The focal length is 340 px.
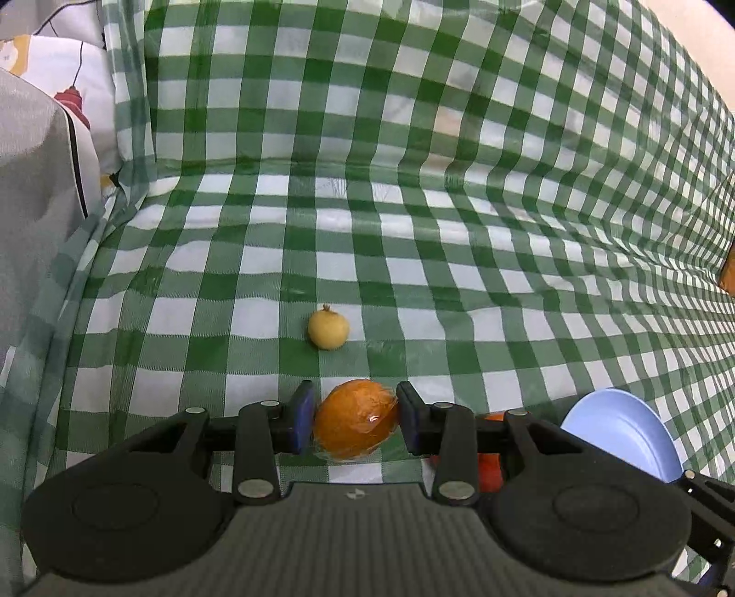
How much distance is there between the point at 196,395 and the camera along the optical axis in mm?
186

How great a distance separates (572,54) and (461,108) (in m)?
0.190

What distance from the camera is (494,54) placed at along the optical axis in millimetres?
282

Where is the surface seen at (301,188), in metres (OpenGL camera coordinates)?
(-0.061, 0.125, -0.344)

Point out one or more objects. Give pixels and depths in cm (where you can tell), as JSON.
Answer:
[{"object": "green-and-white checked plastic tablecloth", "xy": [459, 256], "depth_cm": 32.5}, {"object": "film-wrapped orange fruit", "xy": [356, 424]}, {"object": "red tomato", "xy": [490, 473]}]

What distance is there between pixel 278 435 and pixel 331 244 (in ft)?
0.738

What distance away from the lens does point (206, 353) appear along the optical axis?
204mm

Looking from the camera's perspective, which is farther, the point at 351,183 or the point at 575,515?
the point at 351,183

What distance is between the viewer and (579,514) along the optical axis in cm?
4.6

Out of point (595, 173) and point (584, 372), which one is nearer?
point (584, 372)

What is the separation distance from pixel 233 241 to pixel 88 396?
17.0 centimetres

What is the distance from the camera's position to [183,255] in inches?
9.79

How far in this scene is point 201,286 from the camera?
235mm

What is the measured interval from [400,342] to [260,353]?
0.100m

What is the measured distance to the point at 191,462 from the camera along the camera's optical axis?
2.59 inches

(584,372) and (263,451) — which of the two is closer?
(263,451)

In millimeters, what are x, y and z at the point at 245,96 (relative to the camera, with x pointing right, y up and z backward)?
(-115, 212, -284)

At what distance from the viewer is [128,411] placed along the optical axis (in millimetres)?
165
